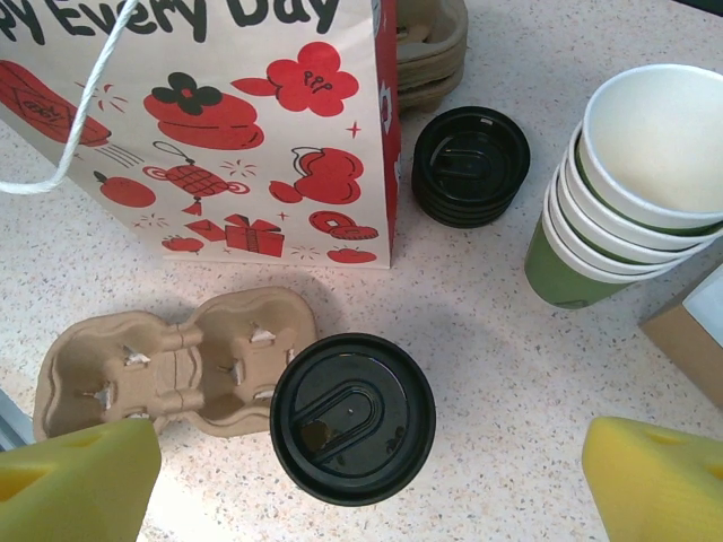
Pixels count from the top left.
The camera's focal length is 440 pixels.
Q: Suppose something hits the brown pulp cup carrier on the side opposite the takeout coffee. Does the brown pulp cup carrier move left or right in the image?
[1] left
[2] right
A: [2] right
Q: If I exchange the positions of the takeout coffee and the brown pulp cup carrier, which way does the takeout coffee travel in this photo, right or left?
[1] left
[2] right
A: [1] left
